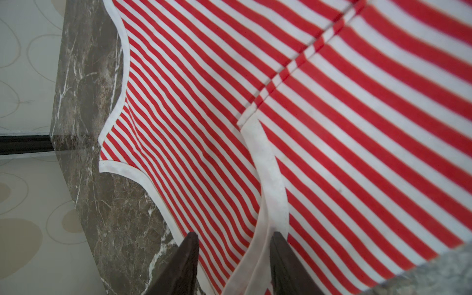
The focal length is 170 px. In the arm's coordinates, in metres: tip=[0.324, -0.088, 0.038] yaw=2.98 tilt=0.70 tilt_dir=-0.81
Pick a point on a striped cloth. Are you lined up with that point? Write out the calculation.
Striped cloth: at (338, 81)
Spot straight below the gripper: (254, 221)
Gap right in the image ≈ 0.047 m
Gap up in the image ≈ 0.083 m
Image right, in the arm's axes = (cos(yaw), sin(yaw)) = (cos(2.98), sin(2.98)) = (-0.987, 0.161)
Image up, in the arm's axes = (-sin(yaw), cos(yaw)) = (-0.161, -0.987)
Move = gap right × image right + gap up × image up = 0.047 × (-0.987, 0.161) + 0.083 × (-0.161, -0.987) = (-0.060, -0.074) m
Goal = tip + move = (0.324, -0.088) + (-0.060, -0.074) = (0.264, -0.162) m
Length of the move = √((-0.060)² + (-0.074)²) = 0.095 m
Lined up (within 0.02 m)? 0.095 ≥ 0.02, so no
